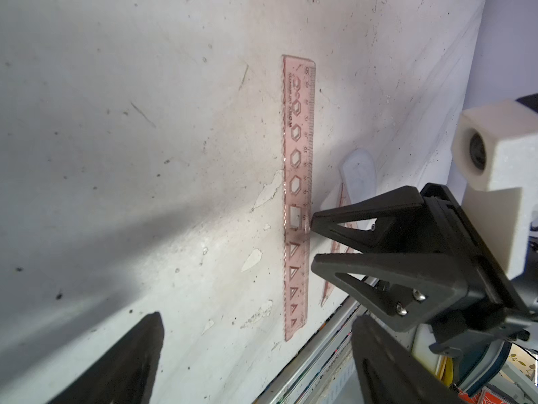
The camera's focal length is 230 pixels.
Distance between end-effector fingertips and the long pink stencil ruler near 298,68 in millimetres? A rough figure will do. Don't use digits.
one hundred forty millimetres
